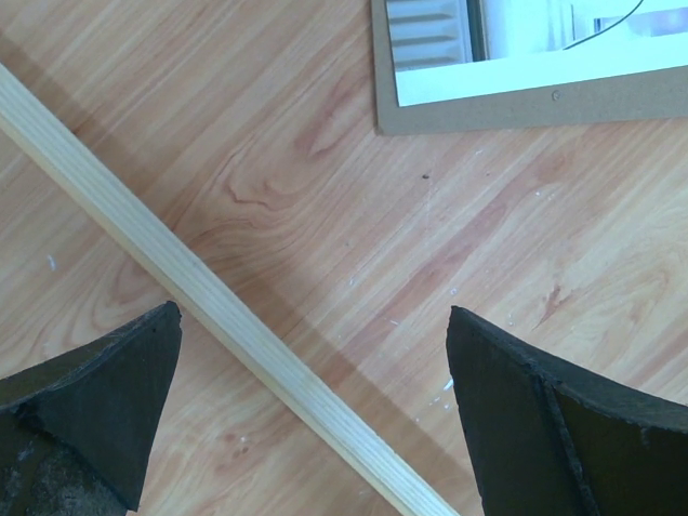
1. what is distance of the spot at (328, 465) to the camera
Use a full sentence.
Seen from the camera, the spot at (328, 465) lies at a depth of 0.263 metres.
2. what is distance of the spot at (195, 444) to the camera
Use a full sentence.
Seen from the camera, the spot at (195, 444) lies at a depth of 0.247 metres.
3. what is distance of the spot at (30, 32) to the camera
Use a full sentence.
Seen from the camera, the spot at (30, 32) lies at a depth of 0.201 metres.
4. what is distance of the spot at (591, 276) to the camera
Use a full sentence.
Seen from the camera, the spot at (591, 276) lies at a depth of 0.270 metres.
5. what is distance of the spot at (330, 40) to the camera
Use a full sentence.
Seen from the camera, the spot at (330, 40) lies at a depth of 0.224 metres.
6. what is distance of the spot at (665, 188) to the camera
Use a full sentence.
Seen from the camera, the spot at (665, 188) lies at a depth of 0.267 metres.
